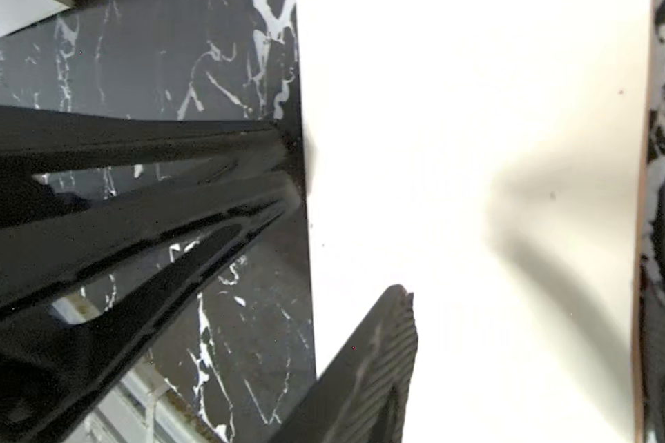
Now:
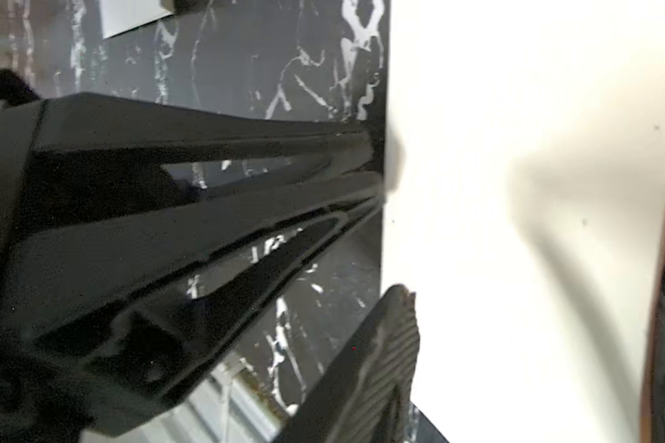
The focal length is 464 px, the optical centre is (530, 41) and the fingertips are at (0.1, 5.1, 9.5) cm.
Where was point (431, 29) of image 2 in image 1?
[345, 21]
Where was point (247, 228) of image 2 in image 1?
[124, 241]
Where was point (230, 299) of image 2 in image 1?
[118, 322]
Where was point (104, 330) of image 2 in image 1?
out of view
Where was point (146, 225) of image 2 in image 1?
out of view
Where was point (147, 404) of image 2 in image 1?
out of view
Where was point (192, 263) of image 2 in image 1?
[52, 285]
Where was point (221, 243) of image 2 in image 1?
[90, 259]
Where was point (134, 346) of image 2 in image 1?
out of view
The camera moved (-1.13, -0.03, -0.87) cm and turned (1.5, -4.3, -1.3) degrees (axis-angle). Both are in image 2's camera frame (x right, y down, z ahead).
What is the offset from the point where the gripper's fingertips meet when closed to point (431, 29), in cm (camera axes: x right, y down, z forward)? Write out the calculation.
Same point in image 1: (345, 21)
Lens distortion: small
Without the rotation = (345, 21) rotated by (-1.5, 4.3, 1.3) degrees = (385, 30)
Shift in x = 385 - 431 = -46 px
Pixels from centre = 385 - 530 = -145 px
Depth = (focal length * move right - pixels from centre * move ahead) / shift = (464 * (-1.13) - (-145) * (-0.87)) / (-46) = (-524.32 - 126.15) / (-46) = -650.47 / (-46) = 14.1 cm
Right of the camera = (x - centre x) * depth / focal length = (431 - 530) * 14.1 / 464 = -3.0 cm
Down from the camera = (y - centre y) * depth / focal length = (29 - 41) * 14.1 / 464 = -0.4 cm
From the fingertips = (right, down, depth) - fingertips = (-3.0, -0.4, 14.1) - (0.1, 5.1, 9.5) = (-3.1, -5.5, 4.6) cm
Would closing now pinch that exact spot? no
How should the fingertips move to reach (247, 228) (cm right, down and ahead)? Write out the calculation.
Same point in image 1: (124, 241)
Lens distortion: small
Without the rotation = (124, 241) rotated by (-1.5, 4.3, 1.3) degrees = (174, 235)
Shift in x = 174 - 247 = -73 px
Pixels from centre = 174 - 530 = -356 px
Depth = (focal length * move right - pixels from centre * move ahead) / shift = (464 * (-1.13) - (-356) * (-0.87)) / (-73) = (-524.32 - 309.72) / (-73) = -834.04 / (-73) = 11.4 cm
Right of the camera ~ -7.0 cm
Down from the camera ~ 4.3 cm
From the fingertips = (right, down, depth) - fingertips = (-7.0, 4.3, 11.4) - (0.1, 5.1, 9.5) = (-7.1, -0.8, 1.9) cm
Would closing now pinch that exact spot? no
